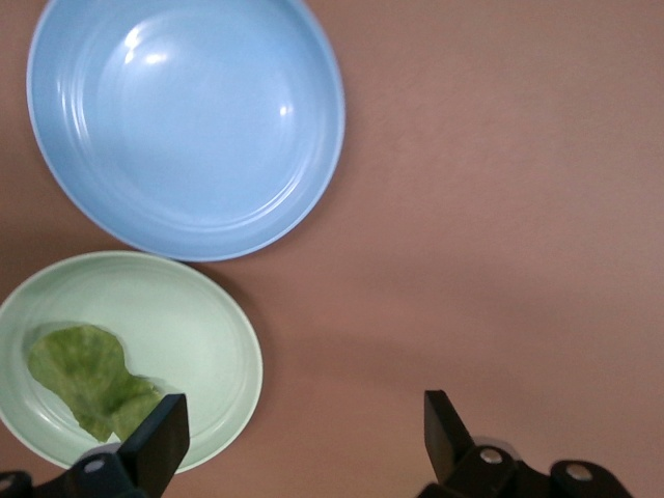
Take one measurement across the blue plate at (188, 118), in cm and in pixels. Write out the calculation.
Physical size ≈ 20.3 cm
Opposite edges: (34, 130), (342, 130)
Size in the image = 342 - 34 = 308 px
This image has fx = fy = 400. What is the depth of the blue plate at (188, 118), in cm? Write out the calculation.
Depth = focal length * physical size / size in the image = 400 * 20.3 / 308 = 26.4 cm
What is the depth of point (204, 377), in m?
0.34
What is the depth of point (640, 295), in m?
0.39
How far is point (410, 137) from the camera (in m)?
0.31
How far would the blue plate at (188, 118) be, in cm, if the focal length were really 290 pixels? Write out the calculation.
Depth = focal length * physical size / size in the image = 290 * 20.3 / 308 = 19.1 cm
